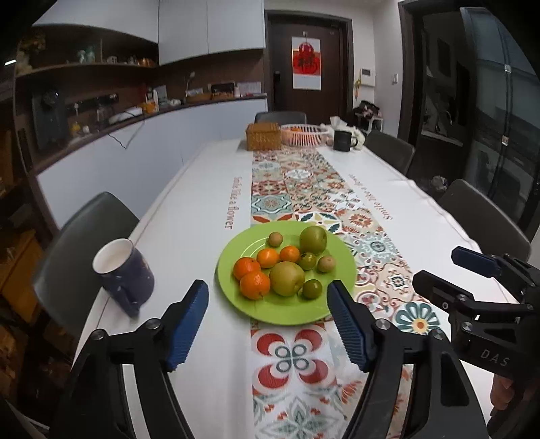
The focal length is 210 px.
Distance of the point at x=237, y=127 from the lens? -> Depth: 182.8 centimetres.
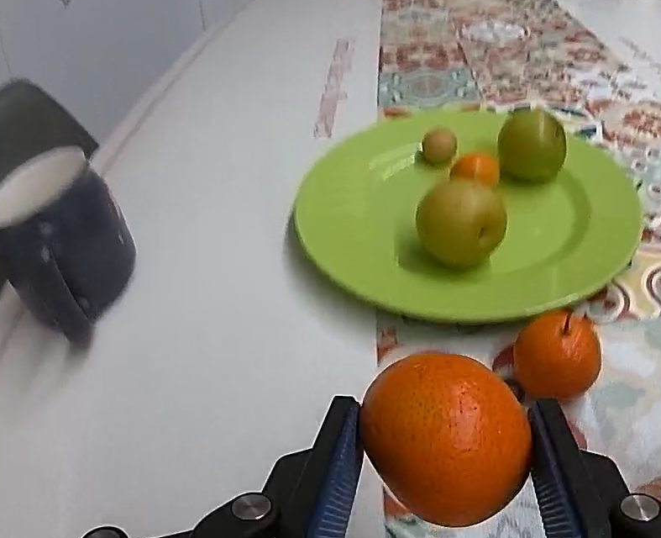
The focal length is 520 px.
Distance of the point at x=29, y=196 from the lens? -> Depth: 30.3 centimetres.
